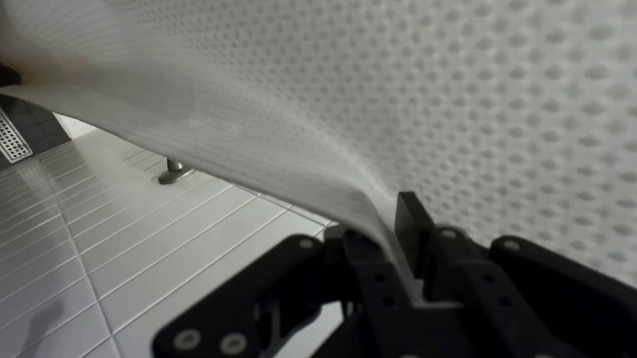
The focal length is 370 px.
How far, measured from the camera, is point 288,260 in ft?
0.357

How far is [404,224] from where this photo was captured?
15.9 centimetres

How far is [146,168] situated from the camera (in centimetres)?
78.0

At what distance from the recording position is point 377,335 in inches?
2.87

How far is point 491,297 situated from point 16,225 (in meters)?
0.892

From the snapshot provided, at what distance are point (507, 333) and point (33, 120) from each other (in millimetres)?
1529

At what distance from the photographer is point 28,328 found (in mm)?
420

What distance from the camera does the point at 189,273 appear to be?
0.422m

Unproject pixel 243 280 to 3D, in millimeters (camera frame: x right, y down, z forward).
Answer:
(-21, 28, 99)

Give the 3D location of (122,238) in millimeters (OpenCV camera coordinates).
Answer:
(-291, 88, 541)

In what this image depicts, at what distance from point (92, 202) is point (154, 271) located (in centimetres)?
35.7

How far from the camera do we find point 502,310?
0.277ft

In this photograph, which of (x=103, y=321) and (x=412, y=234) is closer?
(x=412, y=234)

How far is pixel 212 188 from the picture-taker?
0.601m

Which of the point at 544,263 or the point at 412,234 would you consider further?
the point at 412,234

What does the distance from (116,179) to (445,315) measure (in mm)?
829

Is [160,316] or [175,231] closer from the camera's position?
[160,316]

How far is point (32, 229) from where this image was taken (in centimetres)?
67.5

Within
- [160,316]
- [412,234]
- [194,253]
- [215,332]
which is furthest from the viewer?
[194,253]

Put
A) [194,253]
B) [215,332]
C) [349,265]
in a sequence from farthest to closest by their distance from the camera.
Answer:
1. [194,253]
2. [349,265]
3. [215,332]

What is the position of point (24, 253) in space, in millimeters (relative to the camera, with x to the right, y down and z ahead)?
(-481, 122, 596)

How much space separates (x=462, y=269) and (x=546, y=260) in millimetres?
32

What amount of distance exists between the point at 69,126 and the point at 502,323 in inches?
60.04
